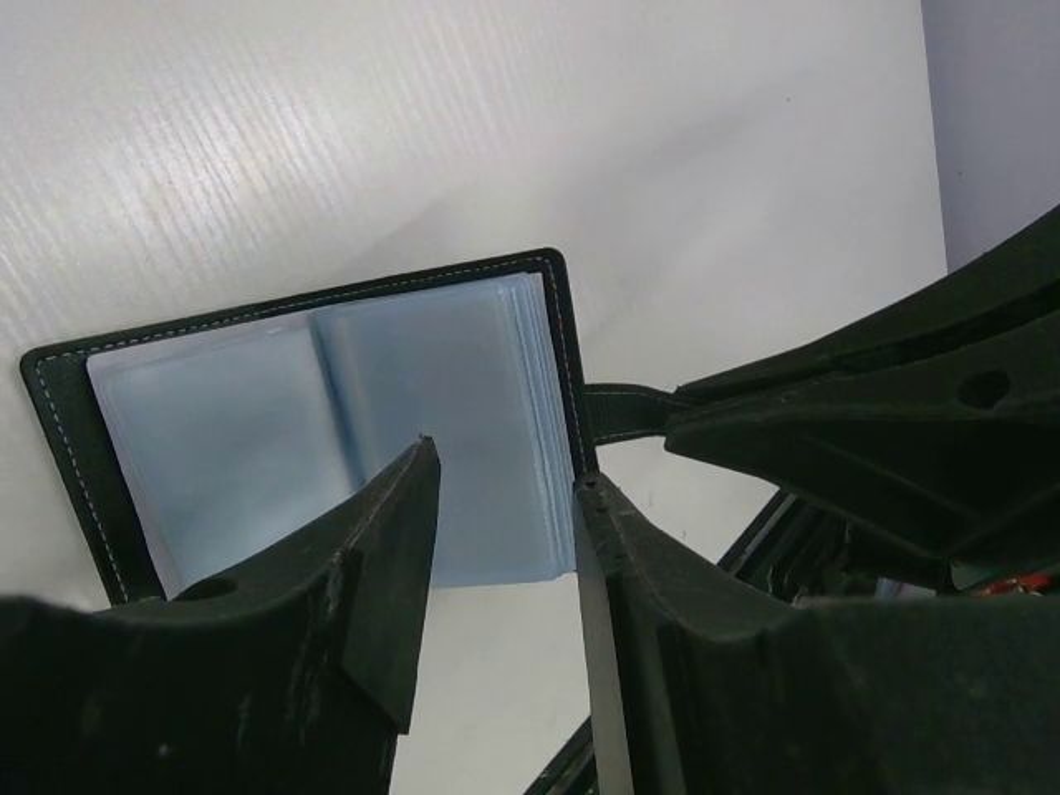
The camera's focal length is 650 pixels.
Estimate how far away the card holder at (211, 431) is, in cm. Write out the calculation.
True size ~ 13.5 cm
Opposite edges: (72, 498), (584, 407)
Size in the image = sqrt((584 - 72)**2 + (498 - 407)**2) = 520 px
Distance from the camera = focal length * true size / size in the image = 650 * 13.5 / 520 = 16.9 cm
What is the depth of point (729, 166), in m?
0.346
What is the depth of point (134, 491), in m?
0.164
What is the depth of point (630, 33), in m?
0.289
